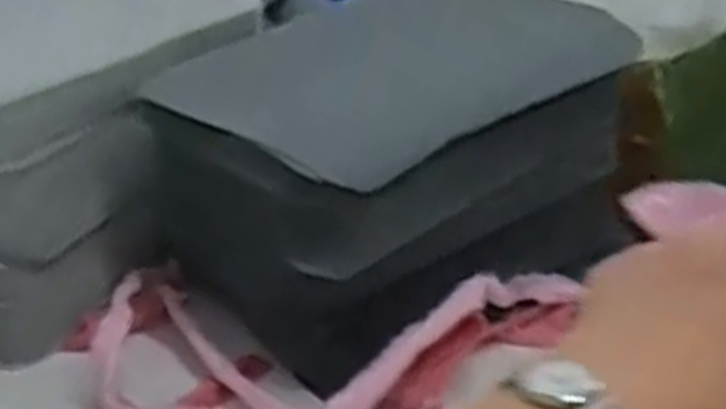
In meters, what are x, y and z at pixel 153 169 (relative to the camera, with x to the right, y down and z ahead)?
(-0.117, -0.019, 0.641)

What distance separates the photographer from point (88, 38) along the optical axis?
686 millimetres

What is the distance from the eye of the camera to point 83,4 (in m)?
0.73

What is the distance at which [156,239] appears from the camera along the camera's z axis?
659 mm

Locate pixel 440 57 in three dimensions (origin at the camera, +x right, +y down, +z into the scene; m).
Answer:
(0.042, -0.080, 0.627)

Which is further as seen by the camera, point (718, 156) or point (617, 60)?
point (718, 156)

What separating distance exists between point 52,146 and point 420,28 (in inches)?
8.39

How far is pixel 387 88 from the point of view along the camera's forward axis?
0.61 metres

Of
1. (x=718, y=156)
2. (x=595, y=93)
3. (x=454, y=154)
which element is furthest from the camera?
(x=718, y=156)

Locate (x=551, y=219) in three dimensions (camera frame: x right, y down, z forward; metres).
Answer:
(0.107, 0.008, 0.649)

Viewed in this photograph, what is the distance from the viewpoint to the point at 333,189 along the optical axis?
1.730 feet

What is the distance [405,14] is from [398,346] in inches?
8.42

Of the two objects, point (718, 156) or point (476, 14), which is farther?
point (718, 156)

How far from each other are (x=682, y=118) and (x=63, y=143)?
0.38 metres

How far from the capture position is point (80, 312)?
0.68m

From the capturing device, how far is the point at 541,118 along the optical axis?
0.59 meters

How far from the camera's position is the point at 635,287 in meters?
0.41

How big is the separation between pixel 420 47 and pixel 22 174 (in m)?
0.23

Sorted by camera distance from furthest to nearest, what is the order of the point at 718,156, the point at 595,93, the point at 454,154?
the point at 718,156, the point at 595,93, the point at 454,154

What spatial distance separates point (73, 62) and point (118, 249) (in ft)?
0.36

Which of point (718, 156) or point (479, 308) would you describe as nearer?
point (479, 308)

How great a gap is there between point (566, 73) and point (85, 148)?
26.3 centimetres

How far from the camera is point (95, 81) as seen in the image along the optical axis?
2.039ft
